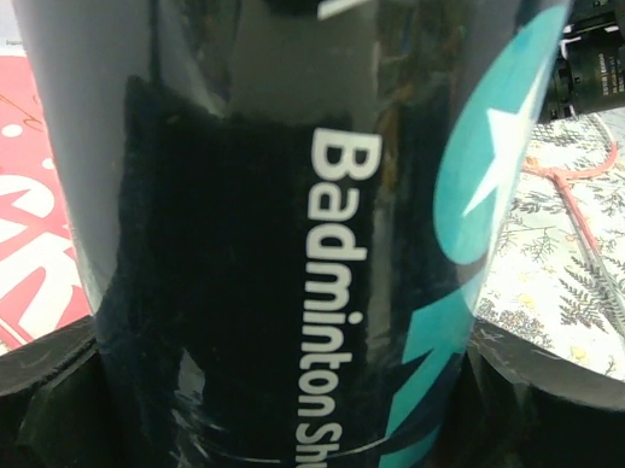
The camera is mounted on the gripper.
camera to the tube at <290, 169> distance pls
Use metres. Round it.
The camera is 0.06 m from the tube at <290, 169>.
